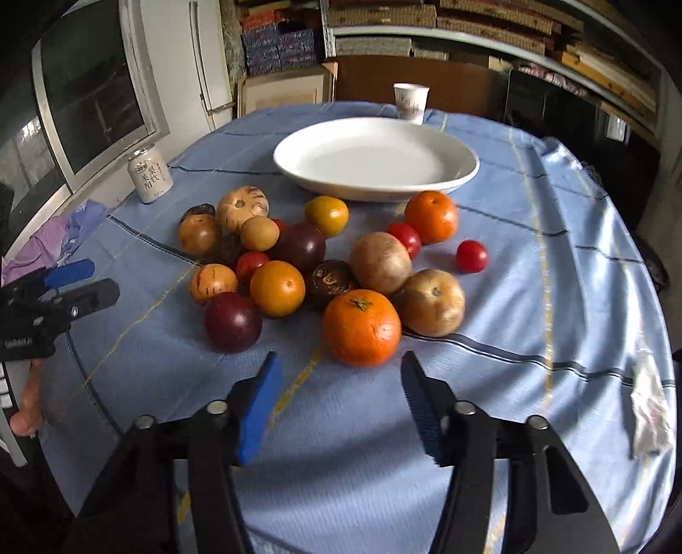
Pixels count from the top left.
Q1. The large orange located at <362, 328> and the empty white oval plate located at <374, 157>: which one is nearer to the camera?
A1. the large orange

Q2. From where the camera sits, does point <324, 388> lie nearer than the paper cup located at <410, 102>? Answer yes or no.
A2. yes

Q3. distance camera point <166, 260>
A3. ~23.7 cm

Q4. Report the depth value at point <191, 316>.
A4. ~18.6 cm

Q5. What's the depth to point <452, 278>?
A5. ~16.2 cm

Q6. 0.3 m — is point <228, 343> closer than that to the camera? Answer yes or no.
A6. yes

